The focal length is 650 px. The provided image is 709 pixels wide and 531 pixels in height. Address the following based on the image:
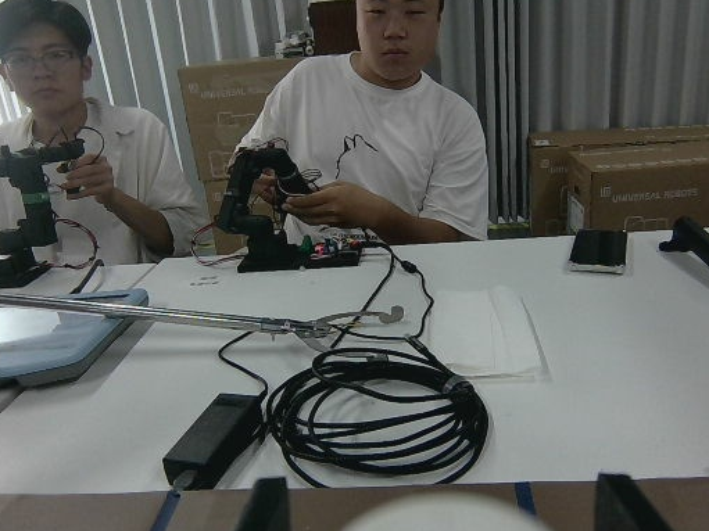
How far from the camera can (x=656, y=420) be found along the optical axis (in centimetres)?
58.5

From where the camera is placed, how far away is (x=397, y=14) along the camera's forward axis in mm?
1192

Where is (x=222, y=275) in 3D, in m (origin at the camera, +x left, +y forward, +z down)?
(0.212, 1.056, 0.016)

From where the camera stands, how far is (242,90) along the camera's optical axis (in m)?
2.742

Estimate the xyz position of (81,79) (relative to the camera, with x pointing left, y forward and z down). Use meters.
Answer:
(0.597, 1.451, -0.407)

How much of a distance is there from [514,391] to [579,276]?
0.313m

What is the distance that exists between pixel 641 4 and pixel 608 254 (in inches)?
96.76

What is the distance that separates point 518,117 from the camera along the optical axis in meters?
3.124

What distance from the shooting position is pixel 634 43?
2.948 metres

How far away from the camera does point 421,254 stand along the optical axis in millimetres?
1054

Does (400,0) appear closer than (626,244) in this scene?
No

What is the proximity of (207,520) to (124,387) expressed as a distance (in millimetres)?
364

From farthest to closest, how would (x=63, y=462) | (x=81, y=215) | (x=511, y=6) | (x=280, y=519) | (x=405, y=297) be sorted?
1. (x=511, y=6)
2. (x=81, y=215)
3. (x=405, y=297)
4. (x=63, y=462)
5. (x=280, y=519)

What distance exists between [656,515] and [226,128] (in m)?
2.809

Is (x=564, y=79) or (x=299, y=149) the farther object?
(x=564, y=79)

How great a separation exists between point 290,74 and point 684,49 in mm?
2291

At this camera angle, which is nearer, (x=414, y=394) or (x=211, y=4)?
(x=414, y=394)

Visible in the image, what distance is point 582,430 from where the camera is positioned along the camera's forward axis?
58.5 centimetres

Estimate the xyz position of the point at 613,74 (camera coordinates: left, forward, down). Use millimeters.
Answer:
(-1236, 3014, -914)

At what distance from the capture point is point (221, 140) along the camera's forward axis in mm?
2812

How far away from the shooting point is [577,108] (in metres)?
3.098

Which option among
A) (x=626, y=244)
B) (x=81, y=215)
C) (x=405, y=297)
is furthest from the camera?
(x=81, y=215)

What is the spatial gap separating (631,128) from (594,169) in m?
0.847
